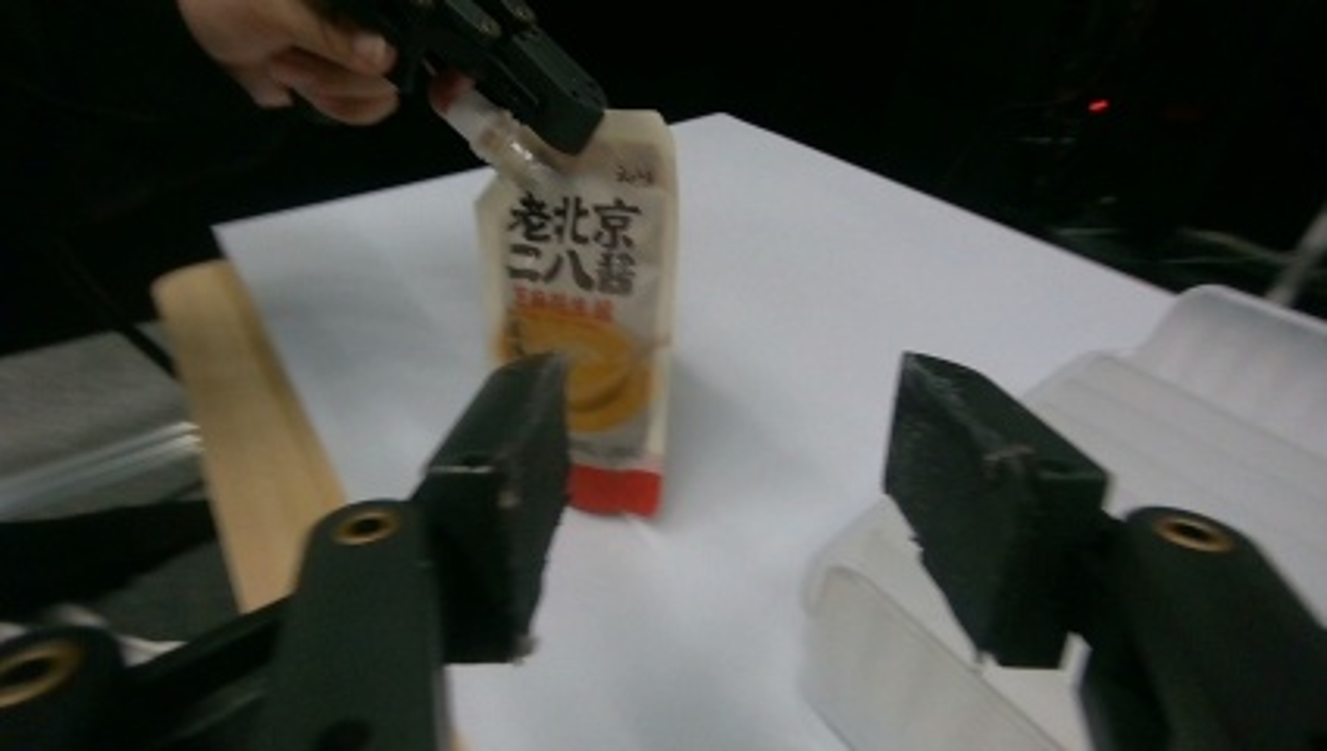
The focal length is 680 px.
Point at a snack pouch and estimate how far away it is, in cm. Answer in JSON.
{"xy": [577, 229], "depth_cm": 24.6}
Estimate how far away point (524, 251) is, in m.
0.253
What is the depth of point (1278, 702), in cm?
4.9
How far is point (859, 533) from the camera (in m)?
0.223
